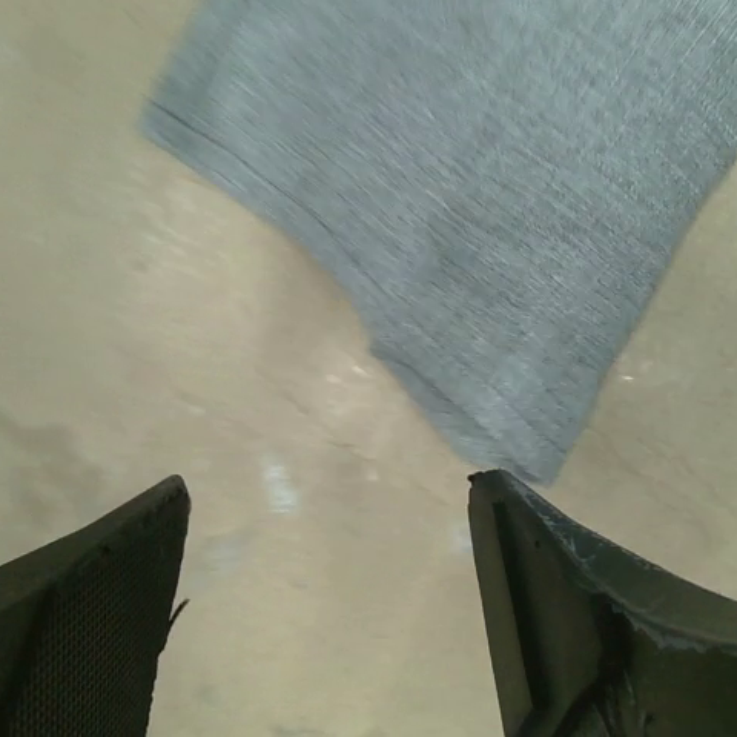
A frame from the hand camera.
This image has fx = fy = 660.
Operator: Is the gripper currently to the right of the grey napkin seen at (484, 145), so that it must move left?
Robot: no
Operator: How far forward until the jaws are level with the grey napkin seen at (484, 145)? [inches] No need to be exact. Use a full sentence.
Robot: Looking down the gripper's axis, the fingertips are behind the grey napkin seen at (484, 145) by 3 inches.
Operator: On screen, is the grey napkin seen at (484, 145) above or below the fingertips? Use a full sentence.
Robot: In the image, the grey napkin seen at (484, 145) is above the fingertips.
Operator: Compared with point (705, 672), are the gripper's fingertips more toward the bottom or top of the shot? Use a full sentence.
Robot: The gripper's fingertips are closer to the top edge than point (705, 672).
